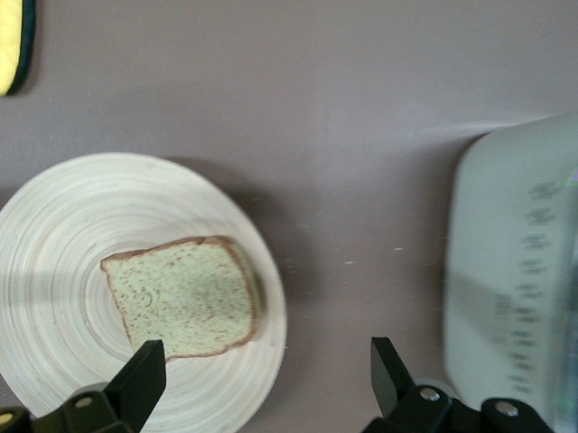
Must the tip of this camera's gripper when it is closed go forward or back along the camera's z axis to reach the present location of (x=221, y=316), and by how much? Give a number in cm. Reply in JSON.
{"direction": "forward", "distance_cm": 14.9}

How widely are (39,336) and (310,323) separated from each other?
0.279 m

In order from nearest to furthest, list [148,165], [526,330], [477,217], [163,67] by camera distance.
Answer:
[526,330], [477,217], [148,165], [163,67]

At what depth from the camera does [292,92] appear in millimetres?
312

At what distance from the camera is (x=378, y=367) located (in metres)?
0.134

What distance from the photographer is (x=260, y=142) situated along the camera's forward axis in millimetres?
321

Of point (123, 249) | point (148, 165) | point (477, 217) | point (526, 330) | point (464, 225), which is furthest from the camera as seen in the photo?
point (123, 249)

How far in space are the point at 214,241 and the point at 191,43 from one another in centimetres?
18.1

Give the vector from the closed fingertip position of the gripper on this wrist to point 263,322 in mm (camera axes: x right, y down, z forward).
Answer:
(-14, 33, 144)

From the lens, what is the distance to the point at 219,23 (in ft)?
1.022

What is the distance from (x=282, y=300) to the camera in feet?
0.977

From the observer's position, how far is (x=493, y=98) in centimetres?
29.5

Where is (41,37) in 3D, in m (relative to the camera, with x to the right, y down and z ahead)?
(-0.239, -0.173, 0.332)

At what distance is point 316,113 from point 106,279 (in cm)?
26.2

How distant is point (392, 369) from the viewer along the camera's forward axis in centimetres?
12.0

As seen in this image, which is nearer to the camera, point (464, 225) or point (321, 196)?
point (464, 225)

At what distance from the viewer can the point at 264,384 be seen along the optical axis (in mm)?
308

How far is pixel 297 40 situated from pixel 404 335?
286mm

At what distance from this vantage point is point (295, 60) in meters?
0.308

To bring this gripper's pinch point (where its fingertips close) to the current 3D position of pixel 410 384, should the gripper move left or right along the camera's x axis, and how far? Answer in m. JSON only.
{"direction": "right", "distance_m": 0.050}

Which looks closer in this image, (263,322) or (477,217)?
(477,217)

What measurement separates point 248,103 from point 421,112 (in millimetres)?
153

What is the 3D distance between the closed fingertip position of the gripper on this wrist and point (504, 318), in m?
0.137

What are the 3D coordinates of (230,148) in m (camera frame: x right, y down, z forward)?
(-0.056, -0.065, 0.325)

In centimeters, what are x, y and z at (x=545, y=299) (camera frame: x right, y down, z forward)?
(11.9, 3.8, 16.1)

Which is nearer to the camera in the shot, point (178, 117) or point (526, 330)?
point (526, 330)

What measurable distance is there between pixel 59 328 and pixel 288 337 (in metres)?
0.236
